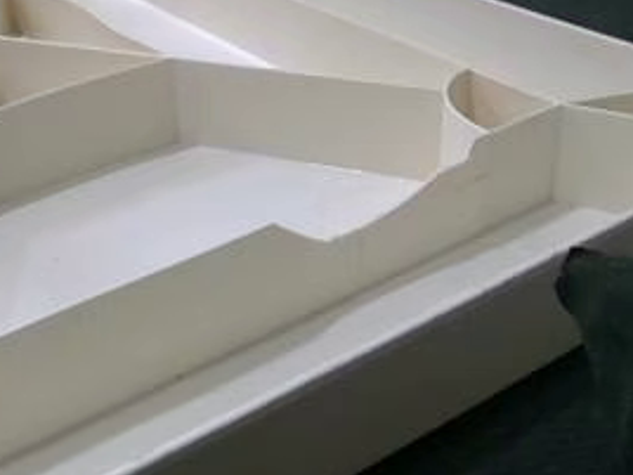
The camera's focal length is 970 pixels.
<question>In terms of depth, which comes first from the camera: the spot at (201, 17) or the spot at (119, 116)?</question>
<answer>the spot at (119, 116)</answer>
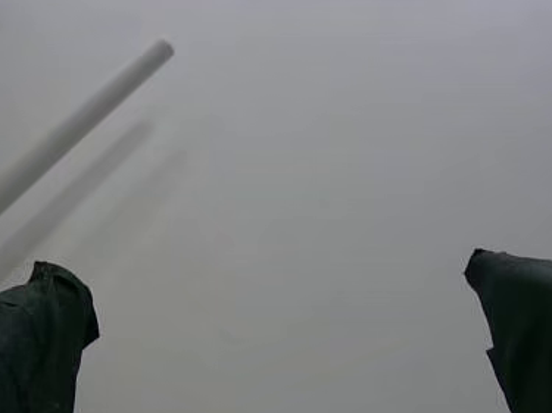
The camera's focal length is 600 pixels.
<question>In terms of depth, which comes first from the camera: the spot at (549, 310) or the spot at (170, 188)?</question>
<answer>the spot at (549, 310)</answer>
